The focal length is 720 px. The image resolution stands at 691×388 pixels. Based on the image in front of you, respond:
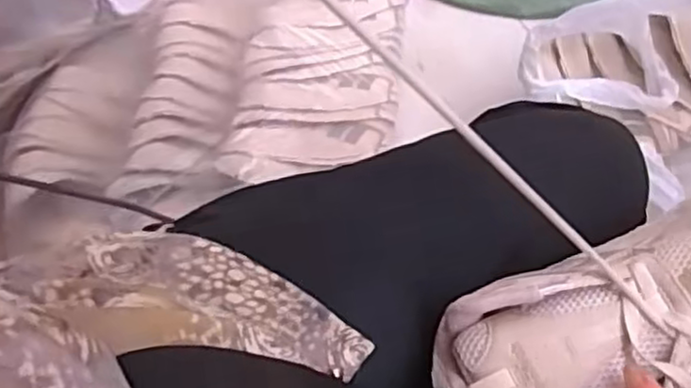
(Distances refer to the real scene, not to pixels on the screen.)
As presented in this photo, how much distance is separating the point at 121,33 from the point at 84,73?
6.1 cm

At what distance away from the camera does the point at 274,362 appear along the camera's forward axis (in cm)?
34.0

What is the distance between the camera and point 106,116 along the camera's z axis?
0.84 m

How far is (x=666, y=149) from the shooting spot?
77.1cm

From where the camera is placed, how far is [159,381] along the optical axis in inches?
11.85

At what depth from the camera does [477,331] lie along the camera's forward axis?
0.36 m

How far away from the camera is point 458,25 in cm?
94.2

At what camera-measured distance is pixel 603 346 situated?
337mm

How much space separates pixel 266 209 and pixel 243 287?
5.9 cm

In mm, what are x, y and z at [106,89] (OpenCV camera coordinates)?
(-248, -110, 844)

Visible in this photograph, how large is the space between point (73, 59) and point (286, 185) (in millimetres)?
501

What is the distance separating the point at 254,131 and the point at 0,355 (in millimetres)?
529

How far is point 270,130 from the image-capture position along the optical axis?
0.74 m

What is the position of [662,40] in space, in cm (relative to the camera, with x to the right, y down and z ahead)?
(33.8, -16.6, 72.5)

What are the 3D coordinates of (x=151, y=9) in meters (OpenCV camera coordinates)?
(-0.209, -0.205, 0.877)

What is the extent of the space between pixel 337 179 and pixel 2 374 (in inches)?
9.40

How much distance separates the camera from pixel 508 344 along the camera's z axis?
35.1 centimetres

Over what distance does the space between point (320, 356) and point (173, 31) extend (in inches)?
20.27
